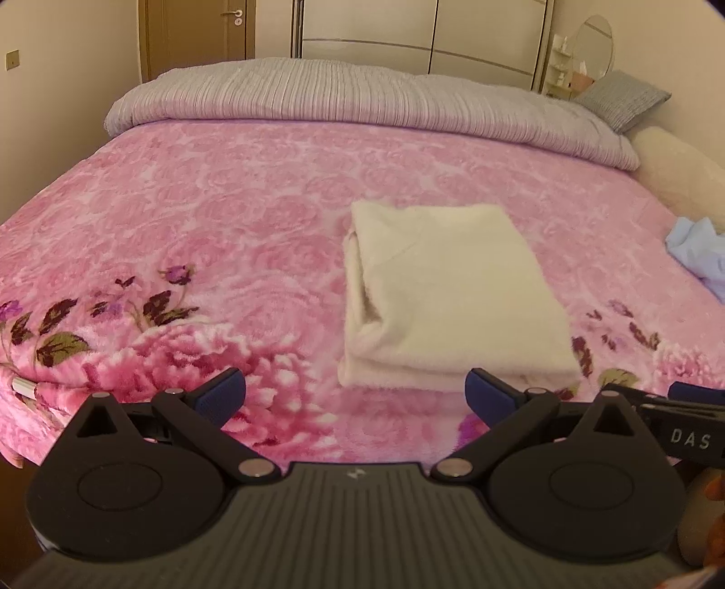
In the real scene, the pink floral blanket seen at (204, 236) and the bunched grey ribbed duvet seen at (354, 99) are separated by 27 inches, point to point.
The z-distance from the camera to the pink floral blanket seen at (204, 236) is 17 inches.
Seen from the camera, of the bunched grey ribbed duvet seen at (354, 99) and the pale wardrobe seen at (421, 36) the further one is the pale wardrobe.
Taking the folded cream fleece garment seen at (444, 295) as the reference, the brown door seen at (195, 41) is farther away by 53 inches.
